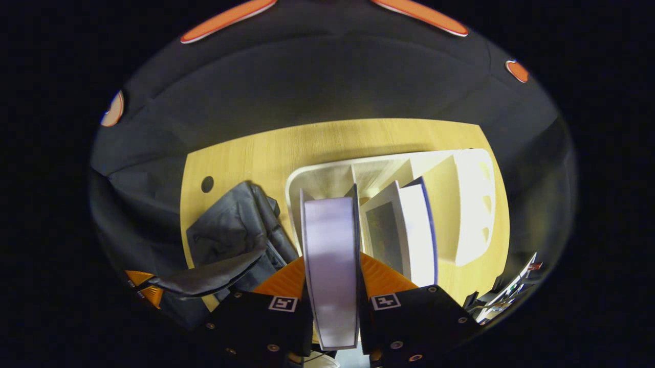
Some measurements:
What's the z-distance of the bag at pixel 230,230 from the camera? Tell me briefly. Estimated at 312 millimeters.
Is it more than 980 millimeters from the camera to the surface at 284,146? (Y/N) N
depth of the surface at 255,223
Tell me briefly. Around 322 millimeters.
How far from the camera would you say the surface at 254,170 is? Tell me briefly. Looks like 398 millimeters.
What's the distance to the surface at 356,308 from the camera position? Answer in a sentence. It's 92 millimeters away.
